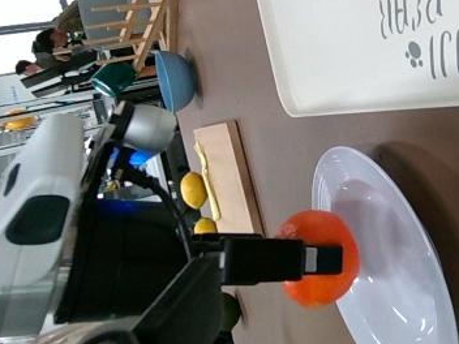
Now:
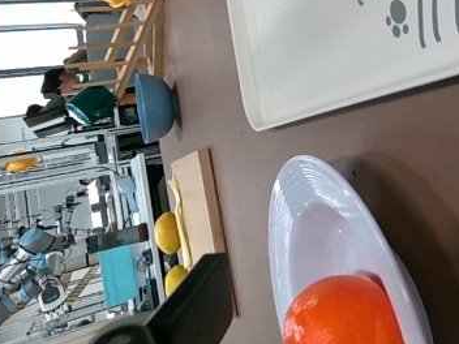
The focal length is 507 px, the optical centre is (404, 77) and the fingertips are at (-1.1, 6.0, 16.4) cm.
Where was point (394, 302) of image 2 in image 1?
[419, 250]
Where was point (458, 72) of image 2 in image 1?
out of view
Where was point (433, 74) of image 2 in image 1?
[442, 101]
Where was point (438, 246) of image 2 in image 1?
[446, 209]
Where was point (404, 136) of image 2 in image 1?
[420, 135]
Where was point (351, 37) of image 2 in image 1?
[376, 60]
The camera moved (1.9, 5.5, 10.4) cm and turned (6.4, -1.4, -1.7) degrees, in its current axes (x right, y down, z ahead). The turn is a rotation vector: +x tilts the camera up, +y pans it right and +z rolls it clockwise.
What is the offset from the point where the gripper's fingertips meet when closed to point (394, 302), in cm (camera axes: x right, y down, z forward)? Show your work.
Same point in image 1: (419, 250)
Lens distortion: small
Without the rotation = (419, 250) rotated by (-6.4, 1.4, 1.7) degrees = (426, 317)
Shift in x = 426 - 394 = 32 px
Pixels from centre = 426 - 404 = 22 px
Depth = (focal length * move right - pixels from centre * move ahead) / shift = (507 * 1.9 - 22 * 10.4) / 32 = (963.3 - 228.8) / 32 = 734.5 / 32 = 23.0 cm
Right of the camera = (x - centre x) * depth / focal length = (394 - 404) * 23.0 / 507 = -0.5 cm
Down from the camera = (y - centre y) * depth / focal length = (302 - 77) * 23.0 / 507 = 10.2 cm
From the fingertips = (right, down, depth) - fingertips = (-0.5, 10.2, 23.0) - (-1.1, 6.0, 16.4) = (0.6, 4.2, 6.6) cm
Between the fingers? no
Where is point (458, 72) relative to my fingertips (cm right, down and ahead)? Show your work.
Same point in image 1: out of view, so can't triangulate
Estimated depth ≈ 20.5 cm
Right of the camera = (x - centre x) * depth / focal length = (458 - 404) * 20.5 / 507 = 2.2 cm
Down from the camera = (y - centre y) * depth / focal length = (72 - 77) * 20.5 / 507 = -0.2 cm
From the fingertips = (right, down, depth) - fingertips = (2.2, -0.2, 20.5) - (-1.1, 6.0, 16.4) = (3.3, -6.2, 4.1) cm
Between the fingers? no
